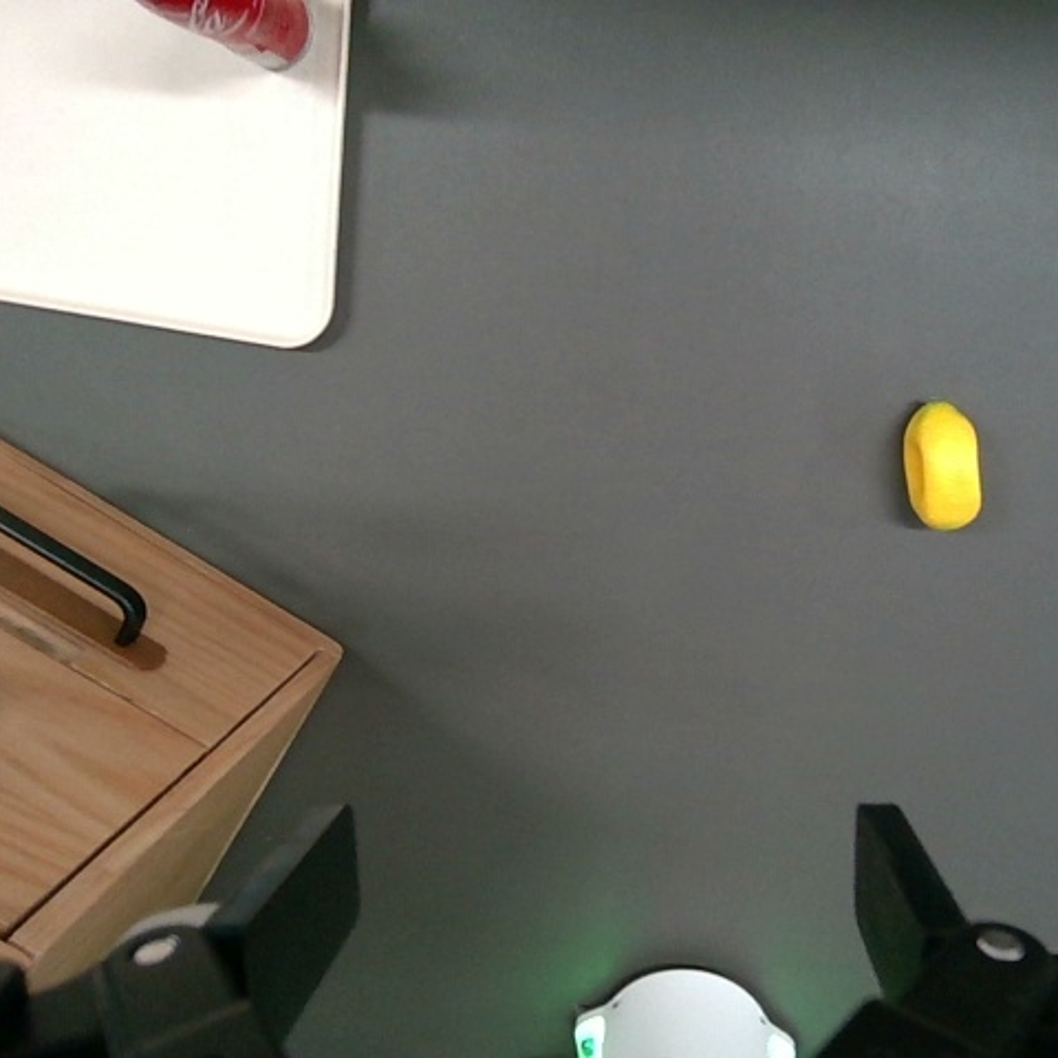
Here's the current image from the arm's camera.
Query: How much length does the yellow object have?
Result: 83 millimetres
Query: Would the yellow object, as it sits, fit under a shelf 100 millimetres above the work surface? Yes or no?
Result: yes
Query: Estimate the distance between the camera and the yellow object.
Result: 535 millimetres
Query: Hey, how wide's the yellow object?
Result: 43 millimetres
